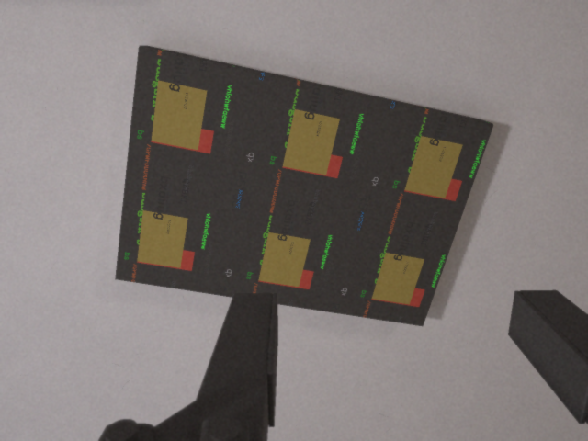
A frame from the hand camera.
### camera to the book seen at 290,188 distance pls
0.324m.

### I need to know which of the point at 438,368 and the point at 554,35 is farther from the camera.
The point at 438,368.

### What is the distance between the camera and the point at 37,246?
0.348m.

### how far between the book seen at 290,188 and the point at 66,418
0.278m.

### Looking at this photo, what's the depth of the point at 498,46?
0.323m.

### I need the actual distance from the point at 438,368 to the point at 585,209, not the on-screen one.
0.175m.

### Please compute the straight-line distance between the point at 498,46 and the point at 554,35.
0.039m.

